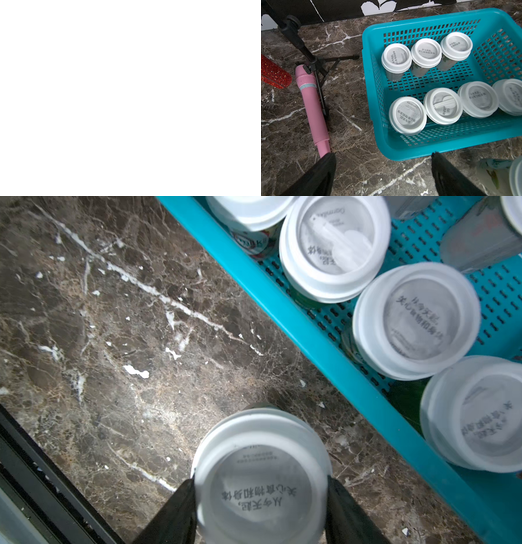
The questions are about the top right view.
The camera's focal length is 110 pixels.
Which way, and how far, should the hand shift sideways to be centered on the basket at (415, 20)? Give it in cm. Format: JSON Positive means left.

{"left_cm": -7.6}

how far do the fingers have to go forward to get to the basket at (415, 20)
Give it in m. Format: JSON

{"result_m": 0.239}

